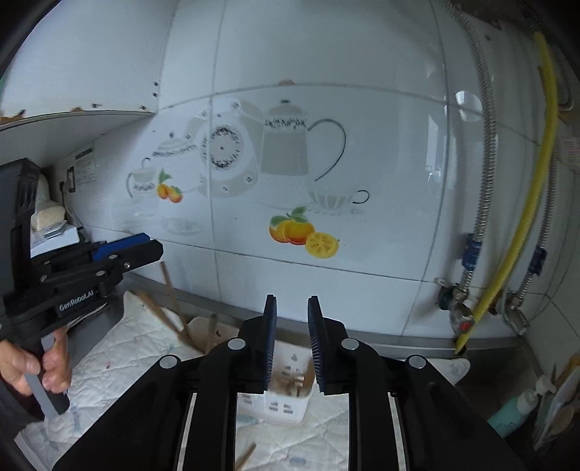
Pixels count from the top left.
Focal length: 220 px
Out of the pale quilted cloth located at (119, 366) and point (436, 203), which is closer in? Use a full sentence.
Weighing the pale quilted cloth located at (119, 366) against point (436, 203) for camera distance, the nearer is point (436, 203).
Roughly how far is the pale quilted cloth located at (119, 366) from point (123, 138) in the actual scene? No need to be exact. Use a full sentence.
Point (123, 138) lies at a distance from the pale quilted cloth located at (119, 366) of about 48 cm.
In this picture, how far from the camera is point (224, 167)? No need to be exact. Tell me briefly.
Point (224, 167) has a depth from the camera of 30 cm.
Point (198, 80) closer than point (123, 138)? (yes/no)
yes
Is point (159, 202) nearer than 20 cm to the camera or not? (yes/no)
no
